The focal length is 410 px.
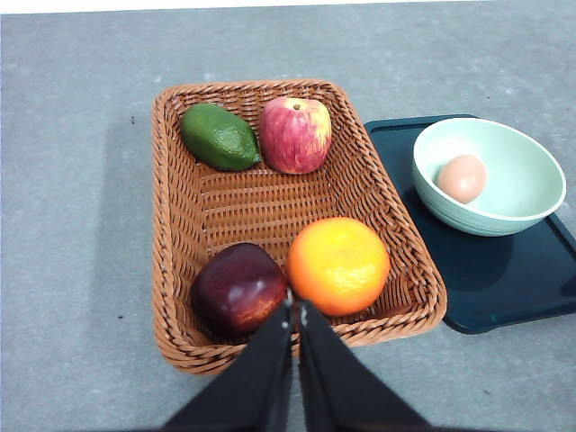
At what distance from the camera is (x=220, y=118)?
1.274 feet

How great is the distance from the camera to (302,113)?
37.4 centimetres

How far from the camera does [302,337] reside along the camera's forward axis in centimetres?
10.2

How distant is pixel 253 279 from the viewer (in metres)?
0.28

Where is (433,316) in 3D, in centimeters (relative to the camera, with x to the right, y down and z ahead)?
(8.9, 6.7, 27.3)

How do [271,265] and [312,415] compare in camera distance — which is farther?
[271,265]

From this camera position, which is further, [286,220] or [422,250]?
[286,220]

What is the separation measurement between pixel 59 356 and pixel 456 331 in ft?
1.00

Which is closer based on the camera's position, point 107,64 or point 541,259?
point 541,259

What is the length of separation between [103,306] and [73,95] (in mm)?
303

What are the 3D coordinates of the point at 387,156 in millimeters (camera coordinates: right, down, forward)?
(101, -68, 469)

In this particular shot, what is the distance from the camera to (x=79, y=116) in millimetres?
478

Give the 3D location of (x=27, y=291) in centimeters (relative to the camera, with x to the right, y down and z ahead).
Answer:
(-22.0, 6.2, 33.3)

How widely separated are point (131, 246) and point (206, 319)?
0.13m

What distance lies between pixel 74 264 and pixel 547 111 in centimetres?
59.4

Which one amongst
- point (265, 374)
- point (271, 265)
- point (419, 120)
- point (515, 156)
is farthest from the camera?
point (419, 120)

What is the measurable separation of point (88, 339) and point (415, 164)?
0.31 m

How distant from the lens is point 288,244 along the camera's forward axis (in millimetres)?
370

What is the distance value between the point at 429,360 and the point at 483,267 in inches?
4.36

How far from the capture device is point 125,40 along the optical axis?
0.59m

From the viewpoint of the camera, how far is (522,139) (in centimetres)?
41.8

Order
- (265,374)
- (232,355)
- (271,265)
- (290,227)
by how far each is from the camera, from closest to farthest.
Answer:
(265,374)
(232,355)
(271,265)
(290,227)

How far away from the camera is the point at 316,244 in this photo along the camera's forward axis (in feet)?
0.98
